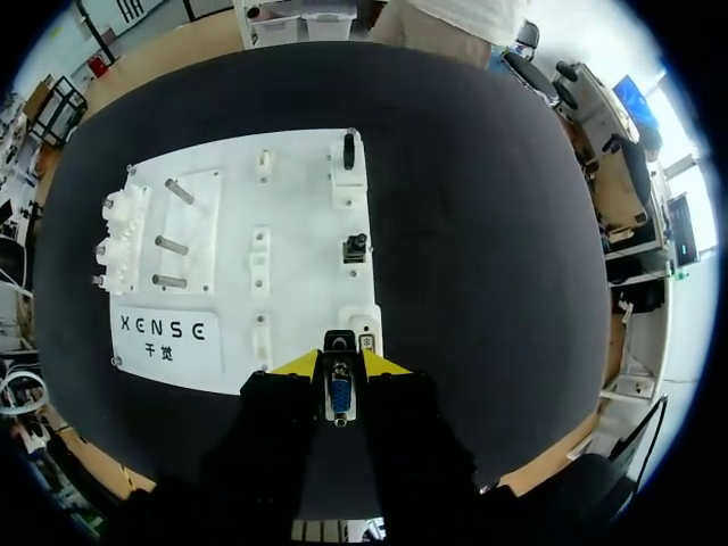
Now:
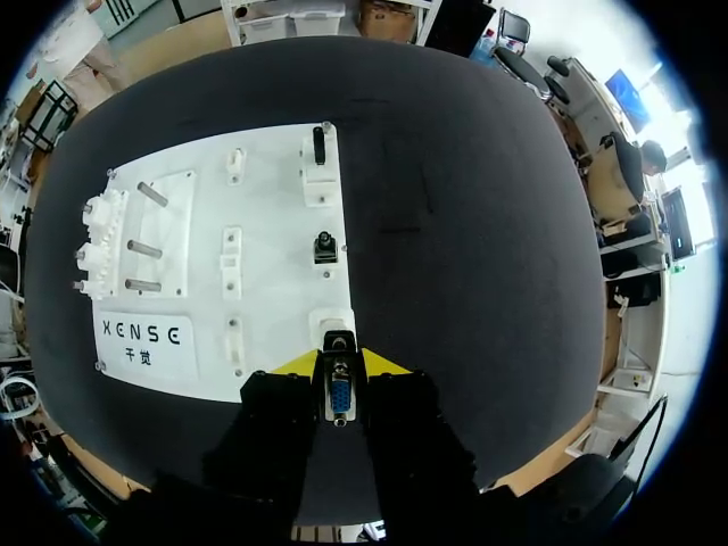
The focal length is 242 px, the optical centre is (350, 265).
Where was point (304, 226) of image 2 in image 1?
[332, 228]
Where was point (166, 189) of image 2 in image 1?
[192, 187]
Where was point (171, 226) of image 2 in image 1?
[197, 224]
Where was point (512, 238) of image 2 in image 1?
[522, 243]
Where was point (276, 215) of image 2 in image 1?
[305, 216]
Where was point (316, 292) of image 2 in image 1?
[344, 291]
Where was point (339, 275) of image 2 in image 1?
[365, 275]
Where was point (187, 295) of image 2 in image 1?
[213, 291]
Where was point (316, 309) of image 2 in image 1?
[344, 307]
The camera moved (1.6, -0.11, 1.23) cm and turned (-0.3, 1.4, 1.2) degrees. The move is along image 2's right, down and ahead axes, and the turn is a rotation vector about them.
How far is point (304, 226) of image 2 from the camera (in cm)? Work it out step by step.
In image 1: (332, 228)
Lens distortion: small
Without the rotation = (332, 228) rotated by (0.3, -1.4, -1.2) degrees = (325, 227)
Shift in x = 325 - 304 = 21 px
Pixels from centre = 325 - 350 = -25 px
Depth = (focal length * move right - pixels from centre * move ahead) / shift = (242 * 1.6 - (-25) * 1.23) / 21 = (387.2 - (-30.75)) / 21 = 417.95 / 21 = 19.9 cm
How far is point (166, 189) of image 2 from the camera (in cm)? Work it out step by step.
In image 1: (192, 187)
Lens distortion: too large to triangulate
Estimated depth ~ 17.5 cm
